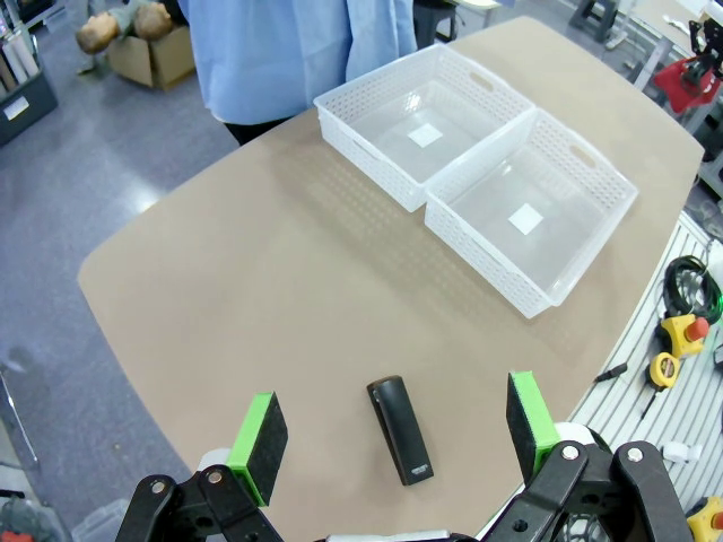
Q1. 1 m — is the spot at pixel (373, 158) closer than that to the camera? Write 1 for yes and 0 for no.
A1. 1

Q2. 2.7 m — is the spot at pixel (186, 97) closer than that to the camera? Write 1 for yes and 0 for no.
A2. 1

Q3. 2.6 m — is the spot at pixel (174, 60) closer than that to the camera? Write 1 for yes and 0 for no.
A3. 1

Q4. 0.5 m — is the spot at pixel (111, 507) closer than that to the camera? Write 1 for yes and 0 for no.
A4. 0

